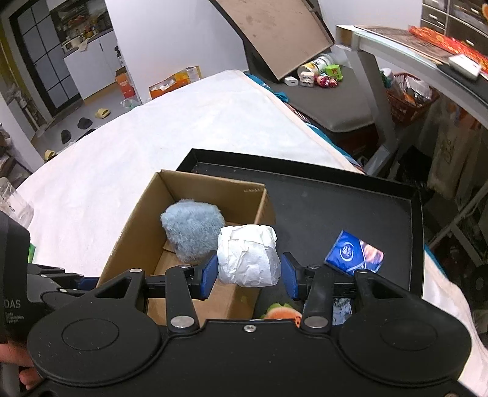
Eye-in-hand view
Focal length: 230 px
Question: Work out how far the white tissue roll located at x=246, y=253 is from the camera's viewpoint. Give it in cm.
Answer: 12.4

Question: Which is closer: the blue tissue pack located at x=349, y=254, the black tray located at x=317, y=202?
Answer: blue tissue pack

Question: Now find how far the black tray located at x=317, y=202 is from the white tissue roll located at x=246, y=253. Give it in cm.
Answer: 23.8

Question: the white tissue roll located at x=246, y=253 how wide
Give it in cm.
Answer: 3.4

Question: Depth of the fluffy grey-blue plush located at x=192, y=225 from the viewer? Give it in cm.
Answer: 24.4

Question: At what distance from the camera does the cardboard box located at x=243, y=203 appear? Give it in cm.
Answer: 27.4

